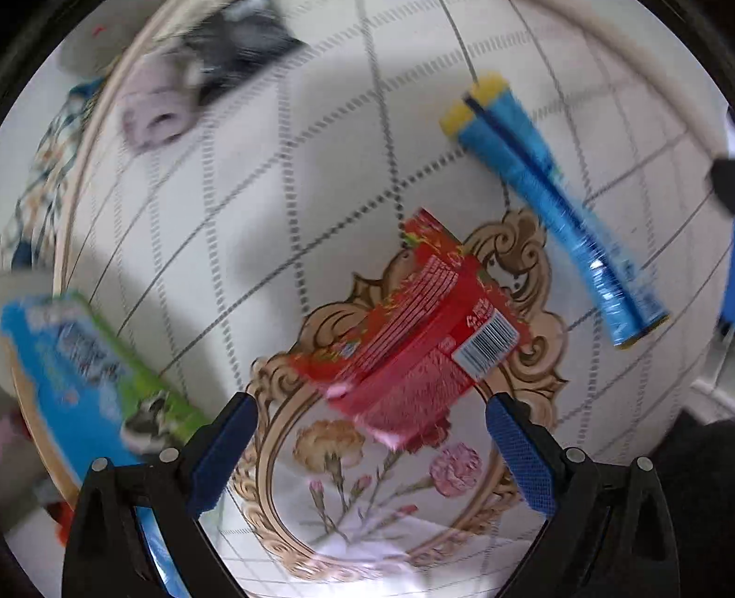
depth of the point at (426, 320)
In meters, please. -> roughly 0.128m
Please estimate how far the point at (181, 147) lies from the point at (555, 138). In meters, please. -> roughly 0.236m
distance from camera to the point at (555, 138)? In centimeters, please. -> roughly 11.5cm
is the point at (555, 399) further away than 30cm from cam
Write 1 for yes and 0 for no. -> 0
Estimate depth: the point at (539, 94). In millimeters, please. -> roughly 112mm
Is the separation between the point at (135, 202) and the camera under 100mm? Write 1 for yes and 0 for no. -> 0
